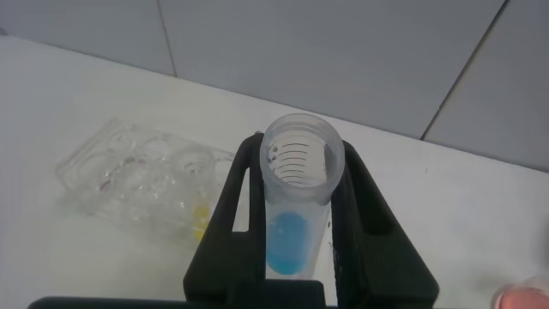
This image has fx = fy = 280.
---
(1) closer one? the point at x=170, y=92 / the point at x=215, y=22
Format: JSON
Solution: {"estimate": "point at x=215, y=22"}
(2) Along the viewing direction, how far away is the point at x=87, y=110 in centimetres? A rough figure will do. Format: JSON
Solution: {"estimate_cm": 42}
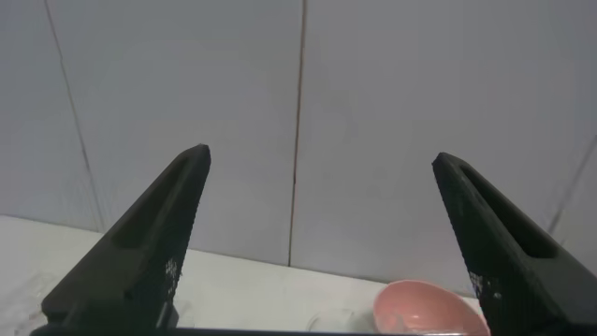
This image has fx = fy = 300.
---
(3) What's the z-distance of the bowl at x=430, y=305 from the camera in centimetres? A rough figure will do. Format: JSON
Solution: {"estimate_cm": 46}
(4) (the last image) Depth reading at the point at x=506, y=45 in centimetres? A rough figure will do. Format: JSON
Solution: {"estimate_cm": 37}
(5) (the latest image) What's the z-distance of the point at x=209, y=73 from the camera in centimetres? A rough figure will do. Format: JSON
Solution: {"estimate_cm": 45}
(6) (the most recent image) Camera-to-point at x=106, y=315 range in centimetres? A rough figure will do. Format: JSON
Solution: {"estimate_cm": 6}
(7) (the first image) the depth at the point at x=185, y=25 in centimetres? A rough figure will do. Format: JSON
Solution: {"estimate_cm": 40}
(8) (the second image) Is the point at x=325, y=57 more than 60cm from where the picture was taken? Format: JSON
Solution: {"estimate": false}
